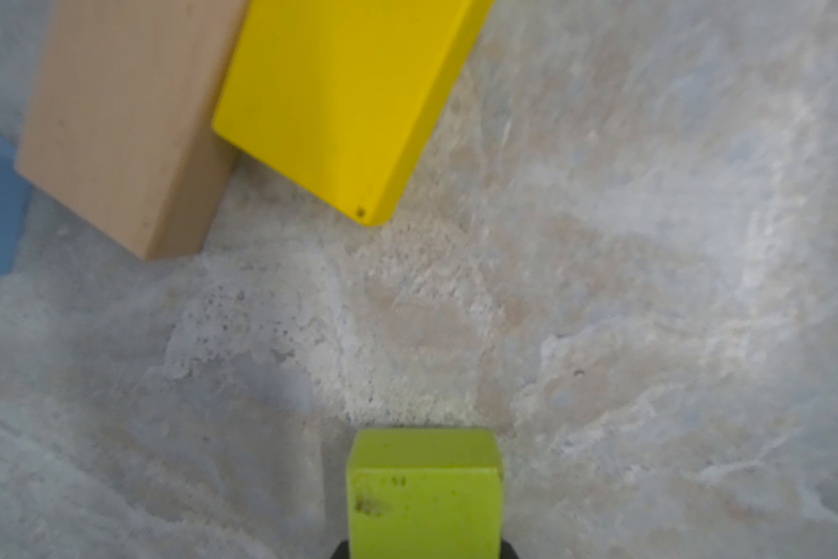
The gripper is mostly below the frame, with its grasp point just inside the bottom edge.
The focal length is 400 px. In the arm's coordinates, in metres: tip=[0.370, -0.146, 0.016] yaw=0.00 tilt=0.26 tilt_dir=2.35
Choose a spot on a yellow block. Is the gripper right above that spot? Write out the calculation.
Yellow block: at (350, 81)
Going straight down, the gripper lands at: (426, 557)
Error right in the image ≈ -0.009 m
Error up in the image ≈ 0.091 m
Image right, in the arm's axes = (cos(yaw), sin(yaw)) = (cos(0.00), sin(0.00)) = (1.000, 0.000)
Image up, in the arm's axes = (-sin(yaw), cos(yaw)) = (0.000, 1.000)
Move = error right · image right + error up · image up = -0.009 · (1.000, 0.000) + 0.091 · (0.000, 1.000) = (-0.009, 0.091) m
New position = tip + move = (0.370, -0.146) + (-0.009, 0.091) = (0.361, -0.055) m
Length of the move = √((-0.009)² + 0.091²) = 0.091 m
Lined up (within 0.02 m)? 0.091 ≥ 0.02, so no
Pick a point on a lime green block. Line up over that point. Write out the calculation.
Lime green block: at (422, 509)
Going straight down, the gripper lands at: (426, 557)
Error right in the image ≈ 0.002 m
Error up in the image ≈ 0.023 m
Image right, in the arm's axes = (cos(yaw), sin(yaw)) = (cos(0.00), sin(0.00)) = (1.000, 0.000)
Image up, in the arm's axes = (-sin(yaw), cos(yaw)) = (0.000, 1.000)
Move = error right · image right + error up · image up = 0.002 · (1.000, 0.000) + 0.023 · (0.000, 1.000) = (0.002, 0.023) m
New position = tip + move = (0.370, -0.146) + (0.002, 0.023) = (0.372, -0.123) m
Length of the move = √(0.002² + 0.023²) = 0.023 m
Lined up already (within 0.02 m)? 0.023 ≥ 0.02, so no
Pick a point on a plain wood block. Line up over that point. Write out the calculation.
Plain wood block: at (126, 106)
Going straight down, the gripper lands at: (426, 557)
Error right in the image ≈ -0.048 m
Error up in the image ≈ 0.089 m
Image right, in the arm's axes = (cos(yaw), sin(yaw)) = (cos(0.00), sin(0.00)) = (1.000, 0.000)
Image up, in the arm's axes = (-sin(yaw), cos(yaw)) = (0.000, 1.000)
Move = error right · image right + error up · image up = -0.048 · (1.000, 0.000) + 0.089 · (0.000, 1.000) = (-0.048, 0.089) m
New position = tip + move = (0.370, -0.146) + (-0.048, 0.089) = (0.322, -0.057) m
Length of the move = √((-0.048)² + 0.089²) = 0.101 m
Lined up already (within 0.02 m)? 0.101 ≥ 0.02, so no
